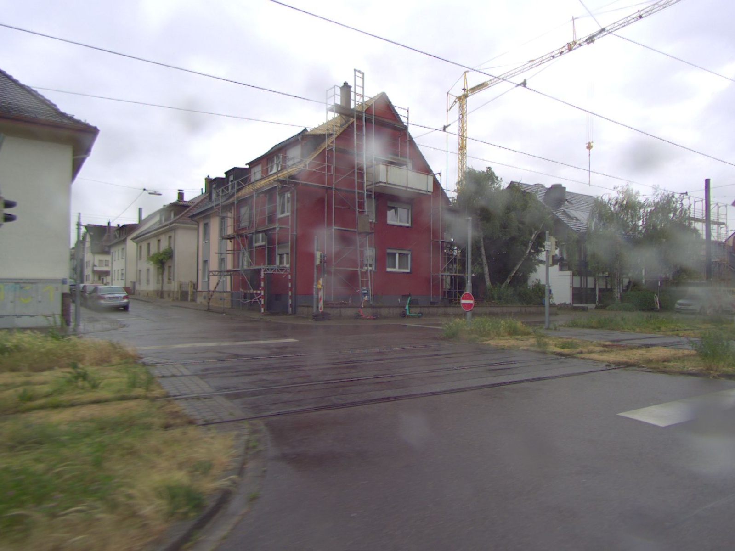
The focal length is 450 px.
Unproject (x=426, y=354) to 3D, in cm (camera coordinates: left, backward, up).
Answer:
(-127, -968, -161)

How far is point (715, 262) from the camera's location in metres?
9.16

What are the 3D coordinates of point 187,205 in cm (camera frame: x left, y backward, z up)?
(1669, -4143, 621)

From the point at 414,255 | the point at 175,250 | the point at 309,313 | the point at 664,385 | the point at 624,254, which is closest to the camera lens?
the point at 664,385

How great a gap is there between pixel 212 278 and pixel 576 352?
27.5 m

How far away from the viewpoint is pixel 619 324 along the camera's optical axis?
718 inches

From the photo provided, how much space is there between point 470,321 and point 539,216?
18017mm

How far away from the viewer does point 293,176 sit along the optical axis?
72.0 ft

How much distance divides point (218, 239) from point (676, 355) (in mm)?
24868

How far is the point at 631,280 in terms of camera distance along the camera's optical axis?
4287cm

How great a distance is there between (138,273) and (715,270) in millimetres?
55579

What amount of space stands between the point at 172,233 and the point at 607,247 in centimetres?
3700

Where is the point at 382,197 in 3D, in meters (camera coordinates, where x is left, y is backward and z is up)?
(-0.84, -26.53, 4.39)

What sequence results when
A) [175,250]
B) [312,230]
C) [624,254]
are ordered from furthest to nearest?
1. [175,250]
2. [624,254]
3. [312,230]

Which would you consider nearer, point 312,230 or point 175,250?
point 312,230

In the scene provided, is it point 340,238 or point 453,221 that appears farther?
point 453,221

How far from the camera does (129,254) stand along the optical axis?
59.9 m

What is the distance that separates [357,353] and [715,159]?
26.3 ft

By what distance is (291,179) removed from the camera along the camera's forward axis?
22.4 meters

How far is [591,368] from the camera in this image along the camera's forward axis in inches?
330

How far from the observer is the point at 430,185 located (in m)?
29.0

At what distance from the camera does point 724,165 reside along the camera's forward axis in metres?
8.92

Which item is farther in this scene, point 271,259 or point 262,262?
point 271,259
